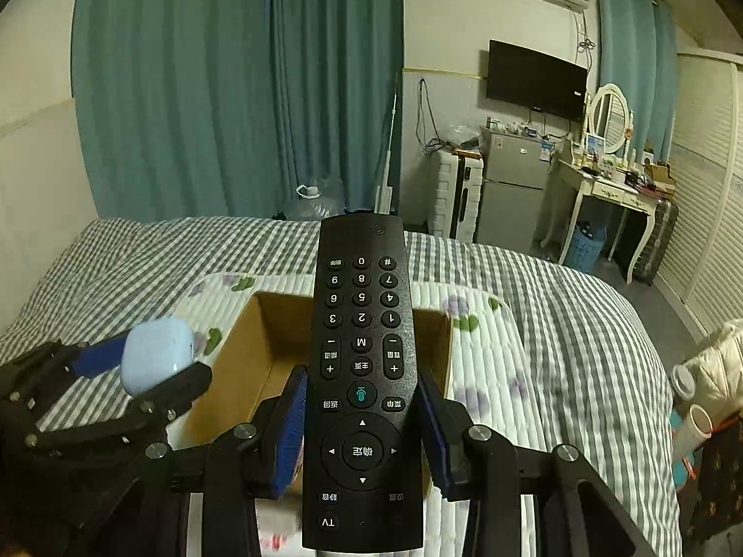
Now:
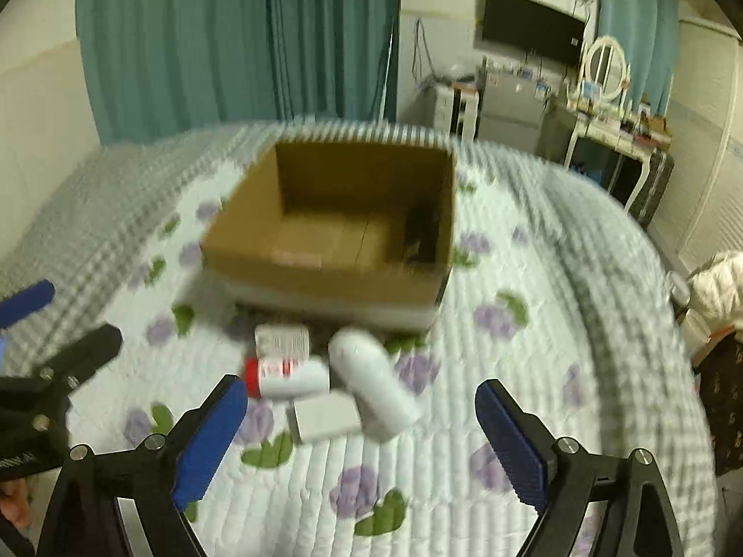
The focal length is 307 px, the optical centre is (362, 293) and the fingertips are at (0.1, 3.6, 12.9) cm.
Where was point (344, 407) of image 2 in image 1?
out of view
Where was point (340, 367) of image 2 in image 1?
[327, 554]
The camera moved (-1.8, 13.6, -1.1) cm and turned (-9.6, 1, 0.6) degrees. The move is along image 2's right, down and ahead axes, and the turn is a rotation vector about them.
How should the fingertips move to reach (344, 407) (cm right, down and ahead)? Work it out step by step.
Match in image 1: out of view, so can't triangulate
Depth: about 25.2 cm
Right of the camera: about -1.5 cm
Down from the camera: about 9.8 cm
Offset = (right, down, depth) - fingertips = (-1.5, 9.8, 25.2) - (0.1, 3.6, 12.9) = (-1.6, 6.2, 12.3) cm
If I closed now, would that point be between the fingertips? no
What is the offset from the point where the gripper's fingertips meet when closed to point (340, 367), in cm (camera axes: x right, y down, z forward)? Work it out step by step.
Match in image 1: (327, 554)
Lens distortion: too large to triangulate
Depth: about 25.9 cm
Right of the camera: about -1.8 cm
Down from the camera: about 6.4 cm
Offset = (right, down, depth) - fingertips = (-1.8, 6.4, 25.9) - (0.1, 3.6, 12.9) = (-1.9, 2.8, 13.0) cm
If I closed now, would that point be between the fingertips? no
